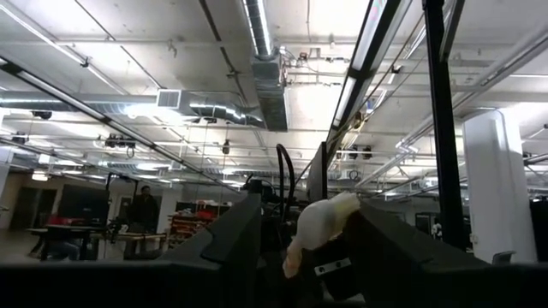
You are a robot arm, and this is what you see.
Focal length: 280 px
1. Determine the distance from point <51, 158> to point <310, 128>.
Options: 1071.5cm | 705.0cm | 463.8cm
463.8cm
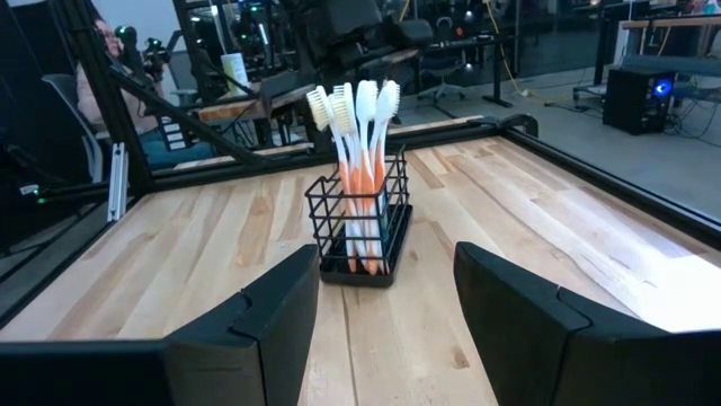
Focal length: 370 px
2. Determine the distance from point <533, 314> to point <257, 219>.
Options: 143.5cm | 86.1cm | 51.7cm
51.7cm
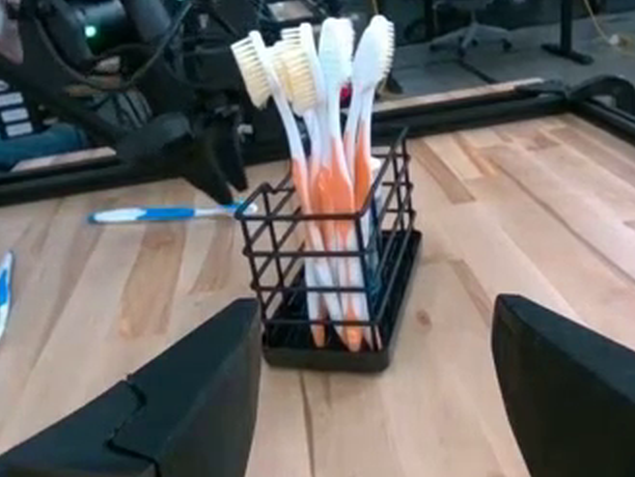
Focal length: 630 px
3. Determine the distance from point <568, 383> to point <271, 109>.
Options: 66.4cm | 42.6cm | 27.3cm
66.4cm
